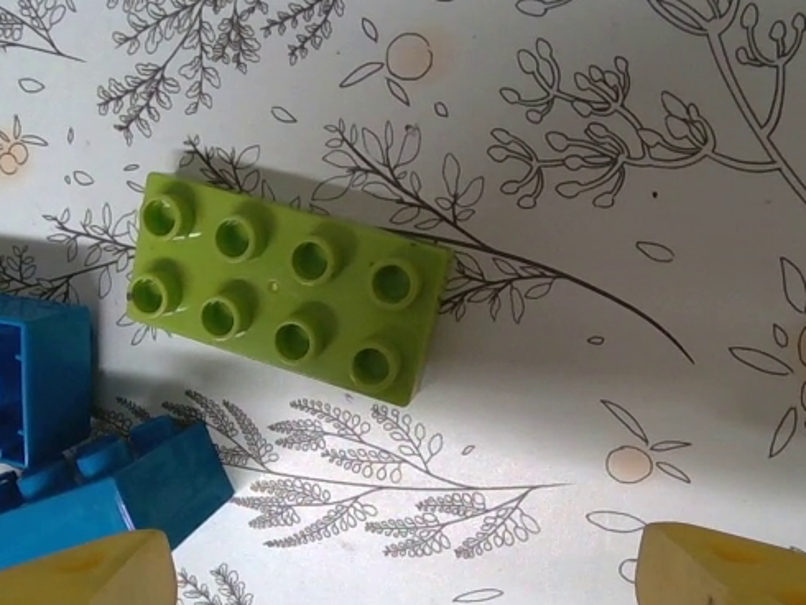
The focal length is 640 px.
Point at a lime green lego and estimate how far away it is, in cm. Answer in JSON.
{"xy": [318, 296], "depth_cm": 12.4}
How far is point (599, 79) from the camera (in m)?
0.115
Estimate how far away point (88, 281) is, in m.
0.148
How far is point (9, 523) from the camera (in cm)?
12.4
